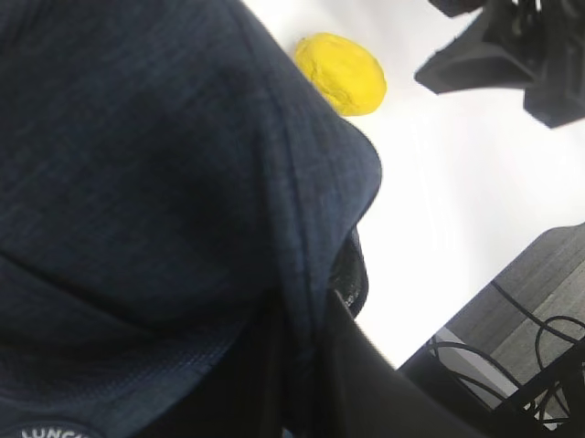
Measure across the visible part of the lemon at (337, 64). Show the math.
True span ≈ 6.3 cm
Edge pixels: (312, 36), (377, 108)
Span in pixels = √((377 - 312)² + (108 - 36)²) = 97 px
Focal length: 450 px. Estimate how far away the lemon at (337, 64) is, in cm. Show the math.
Depth = focal length · true span / span in pixels = 450 · 6.3 / 97 = 29.2 cm
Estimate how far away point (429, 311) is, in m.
0.371
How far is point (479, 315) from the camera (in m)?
1.325
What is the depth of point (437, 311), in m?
0.374
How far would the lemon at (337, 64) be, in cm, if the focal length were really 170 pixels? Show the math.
Depth = focal length · true span / span in pixels = 170 · 6.3 / 97 = 11.0 cm
